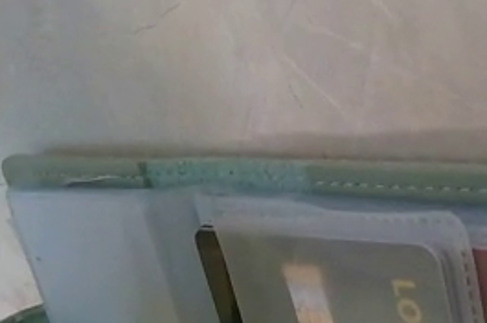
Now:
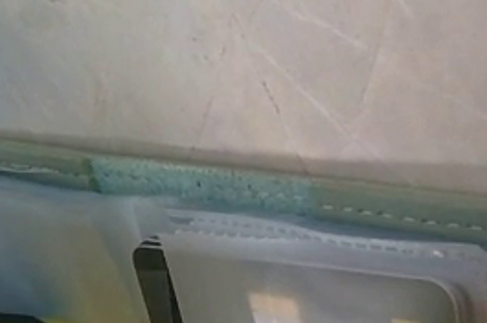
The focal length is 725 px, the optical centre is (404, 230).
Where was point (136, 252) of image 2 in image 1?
[198, 235]
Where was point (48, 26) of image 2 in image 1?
[130, 55]
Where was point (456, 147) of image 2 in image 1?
[435, 124]
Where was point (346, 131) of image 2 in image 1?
[353, 119]
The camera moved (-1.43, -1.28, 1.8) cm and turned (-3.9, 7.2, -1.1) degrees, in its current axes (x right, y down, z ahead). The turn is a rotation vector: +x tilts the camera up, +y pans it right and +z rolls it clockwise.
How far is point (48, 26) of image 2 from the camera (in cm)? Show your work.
Same point in image 1: (130, 55)
Lens distortion: small
Without the rotation = (130, 55) rotated by (3.9, -7.2, 1.1) degrees = (17, -17)
Parallax in y = -17 − 26 = -43 px
Pixels from centre = -17 − 230 = -247 px
Depth = (focal length × move down − pixels from centre × move ahead) / parallax = (725 × (-1.28) − (-247) × 1.8) / (-43) = (-928 − (-444.6)) / (-43) = -483.4 / (-43) = 11.2 cm
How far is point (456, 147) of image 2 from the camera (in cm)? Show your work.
Same point in image 1: (435, 124)
Lens distortion: small
Without the rotation = (435, 124) rotated by (3.9, -7.2, 1.1) degrees = (346, 72)
Parallax in x = 346 − 456 = -110 px
Pixels from centre = 346 − 404 = -58 px
Depth = (focal length × move right − pixels from centre × move ahead) / parallax = (725 × (-1.43) − (-58) × 1.8) / (-110) = (-1036.75 − (-104.4)) / (-110) = -932.35 / (-110) = 8.5 cm
